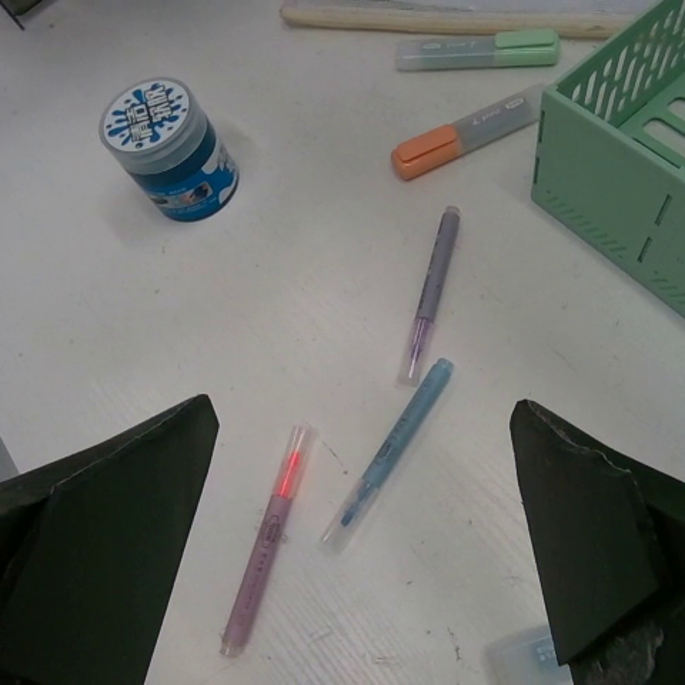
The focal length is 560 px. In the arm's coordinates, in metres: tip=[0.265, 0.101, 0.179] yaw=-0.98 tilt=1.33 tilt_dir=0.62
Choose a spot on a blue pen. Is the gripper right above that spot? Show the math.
Blue pen: at (358, 503)
Where the gripper would land: (416, 512)
Offset right in the image ≈ -0.031 m
Offset up in the image ≈ 0.004 m
Image right, in the arm's axes = (cos(yaw), sin(yaw)) = (cos(-0.98), sin(-0.98)) = (0.557, -0.830)
Image up, in the arm's axes = (-sin(yaw), cos(yaw)) = (0.830, 0.557)
Move = offset right * image right + offset up * image up = -0.031 * (0.557, -0.830) + 0.004 * (0.830, 0.557) = (-0.014, 0.028) m
Target = tip + move = (0.265, 0.101) + (-0.014, 0.028) = (0.251, 0.129) m
Distance to move = sqrt((-0.014)^2 + 0.028^2) = 0.031 m
Lined up (within 0.02 m)? 0.031 >= 0.02, so no
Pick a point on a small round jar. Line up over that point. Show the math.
Small round jar: at (154, 129)
Where the gripper would land: (416, 512)
Offset right in the image ≈ -0.151 m
Offset up in the image ≈ 0.219 m
Image right, in the arm's axes = (cos(yaw), sin(yaw)) = (cos(-0.98), sin(-0.98)) = (0.557, -0.830)
Image up, in the arm's axes = (-sin(yaw), cos(yaw)) = (0.830, 0.557)
Move = offset right * image right + offset up * image up = -0.151 * (0.557, -0.830) + 0.219 * (0.830, 0.557) = (0.098, 0.247) m
Target = tip + move = (0.265, 0.101) + (0.098, 0.247) = (0.363, 0.348) m
Distance to move = sqrt(0.098^2 + 0.247^2) = 0.266 m
Lined up to begin with (within 0.02 m)? 0.266 >= 0.02, so no
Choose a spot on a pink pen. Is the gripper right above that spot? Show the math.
Pink pen: at (253, 584)
Where the gripper would land: (416, 512)
Offset right in the image ≈ -0.086 m
Offset up in the image ≈ -0.036 m
Image right, in the arm's axes = (cos(yaw), sin(yaw)) = (cos(-0.98), sin(-0.98)) = (0.557, -0.830)
Image up, in the arm's axes = (-sin(yaw), cos(yaw)) = (0.830, 0.557)
Move = offset right * image right + offset up * image up = -0.086 * (0.557, -0.830) + (-0.036) * (0.830, 0.557) = (-0.078, 0.051) m
Target = tip + move = (0.265, 0.101) + (-0.078, 0.051) = (0.187, 0.152) m
Distance to move = sqrt((-0.078)^2 + 0.051^2) = 0.093 m
Lined up (within 0.02 m)? 0.093 >= 0.02, so no
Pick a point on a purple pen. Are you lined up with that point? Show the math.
Purple pen: at (447, 234)
Where the gripper would land: (416, 512)
Offset right in the image ≈ 0.023 m
Offset up in the image ≈ 0.167 m
Image right, in the arm's axes = (cos(yaw), sin(yaw)) = (cos(-0.98), sin(-0.98)) = (0.557, -0.830)
Image up, in the arm's axes = (-sin(yaw), cos(yaw)) = (0.830, 0.557)
Move = offset right * image right + offset up * image up = 0.023 * (0.557, -0.830) + 0.167 * (0.830, 0.557) = (0.151, 0.074) m
Target = tip + move = (0.265, 0.101) + (0.151, 0.074) = (0.416, 0.175) m
Distance to move = sqrt(0.151^2 + 0.074^2) = 0.168 m
Lined up (within 0.02 m)? 0.168 >= 0.02, so no
